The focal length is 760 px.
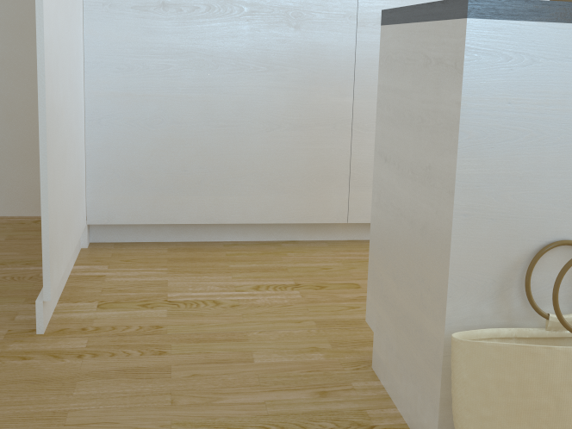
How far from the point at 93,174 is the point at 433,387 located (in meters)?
1.96

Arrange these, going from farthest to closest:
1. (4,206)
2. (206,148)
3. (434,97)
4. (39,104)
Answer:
(4,206)
(206,148)
(39,104)
(434,97)

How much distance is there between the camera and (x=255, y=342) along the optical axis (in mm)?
2232

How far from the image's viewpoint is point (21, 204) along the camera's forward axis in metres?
3.71

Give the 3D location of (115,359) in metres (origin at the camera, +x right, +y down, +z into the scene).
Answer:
(-0.46, 0.39, 2.09)

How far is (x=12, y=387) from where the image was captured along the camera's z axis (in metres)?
1.92

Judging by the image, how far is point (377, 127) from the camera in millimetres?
2001

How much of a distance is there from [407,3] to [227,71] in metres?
0.81

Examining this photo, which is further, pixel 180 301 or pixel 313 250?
pixel 313 250

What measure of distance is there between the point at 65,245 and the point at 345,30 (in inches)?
56.5

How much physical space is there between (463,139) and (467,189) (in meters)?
0.10

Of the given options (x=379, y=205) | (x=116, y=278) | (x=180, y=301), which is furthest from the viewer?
(x=116, y=278)

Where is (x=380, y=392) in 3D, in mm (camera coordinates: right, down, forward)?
(238, 447, 1927)

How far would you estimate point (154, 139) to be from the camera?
3133 millimetres

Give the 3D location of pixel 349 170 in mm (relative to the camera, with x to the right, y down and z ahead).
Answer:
(274, -188, 3282)

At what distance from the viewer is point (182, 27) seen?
3.05 m

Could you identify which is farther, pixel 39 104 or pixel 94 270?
pixel 94 270

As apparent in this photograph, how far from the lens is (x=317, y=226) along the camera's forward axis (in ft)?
11.2

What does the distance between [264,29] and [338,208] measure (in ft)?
2.70

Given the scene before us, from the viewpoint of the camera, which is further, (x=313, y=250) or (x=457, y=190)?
(x=313, y=250)

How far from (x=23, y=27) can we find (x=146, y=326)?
1.87 metres

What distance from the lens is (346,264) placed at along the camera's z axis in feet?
10.0

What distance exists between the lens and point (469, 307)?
151 centimetres
